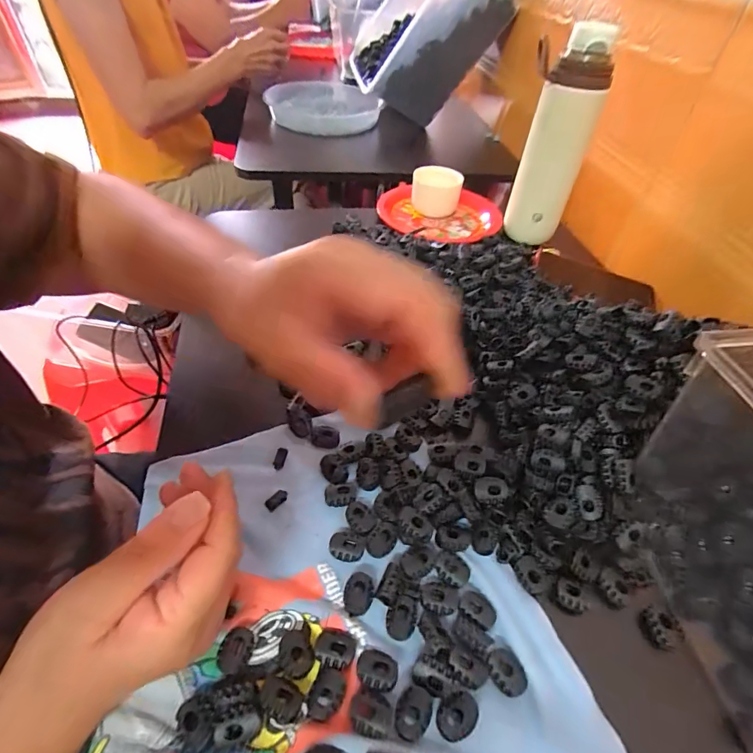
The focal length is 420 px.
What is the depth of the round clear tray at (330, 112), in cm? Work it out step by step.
Edge pixels: (263, 99), (382, 109)
True span ≈ 24.6 cm
Span in pixels = √((382 - 263)² + (109 - 99)²) = 119 px
Distance from the camera = focal length · true span / span in pixels = 420 · 24.6 / 119 = 86.8 cm
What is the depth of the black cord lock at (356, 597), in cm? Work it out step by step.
Edge pixels: (358, 571), (358, 616)
True span ≈ 2.7 cm
Span in pixels = 616 - 571 = 45 px
Distance from the camera = focal length · true span / span in pixels = 420 · 2.7 / 45 = 25.2 cm
